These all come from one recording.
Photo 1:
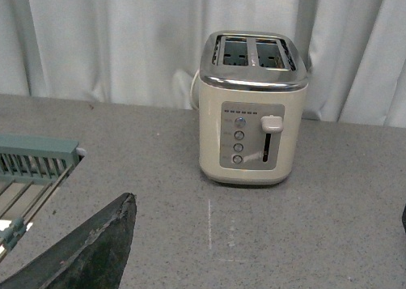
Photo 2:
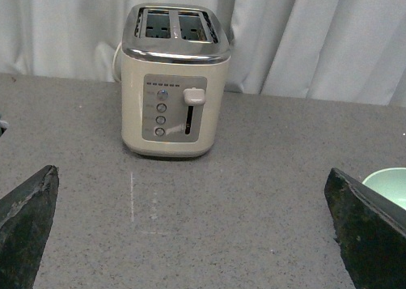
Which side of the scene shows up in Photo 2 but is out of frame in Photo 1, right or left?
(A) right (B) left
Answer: A
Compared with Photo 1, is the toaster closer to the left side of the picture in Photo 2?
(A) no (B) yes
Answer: B
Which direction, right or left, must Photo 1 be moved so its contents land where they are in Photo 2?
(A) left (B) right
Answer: A
